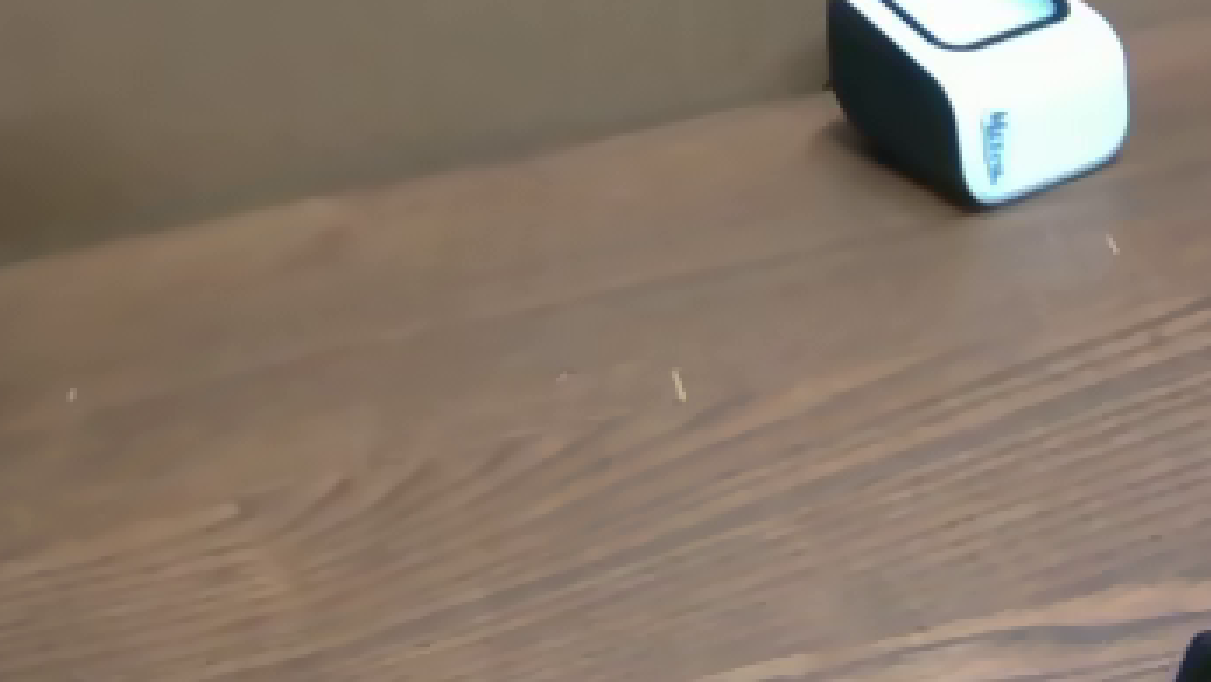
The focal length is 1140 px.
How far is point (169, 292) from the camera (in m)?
0.550
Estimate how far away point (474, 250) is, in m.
0.533
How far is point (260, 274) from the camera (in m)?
0.549
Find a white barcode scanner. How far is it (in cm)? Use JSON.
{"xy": [974, 57], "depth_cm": 47.0}
